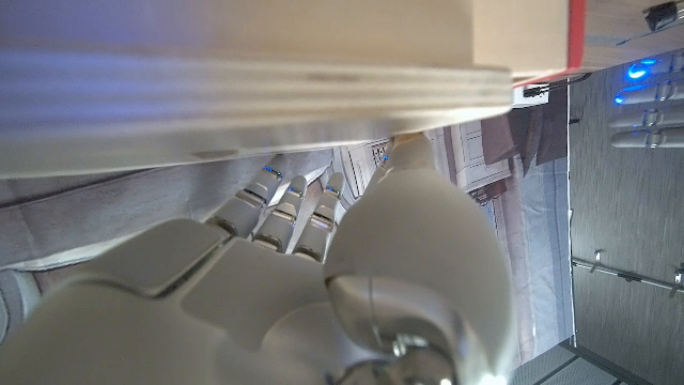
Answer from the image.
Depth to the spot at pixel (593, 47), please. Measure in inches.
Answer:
14.6 in.
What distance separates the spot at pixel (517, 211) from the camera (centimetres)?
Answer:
71.6 cm.
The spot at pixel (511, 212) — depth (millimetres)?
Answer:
707 mm.
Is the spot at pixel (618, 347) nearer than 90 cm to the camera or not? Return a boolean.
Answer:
False
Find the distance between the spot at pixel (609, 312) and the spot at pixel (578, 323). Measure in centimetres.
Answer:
20.2 cm.
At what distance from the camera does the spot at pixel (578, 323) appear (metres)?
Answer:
1.547 m.
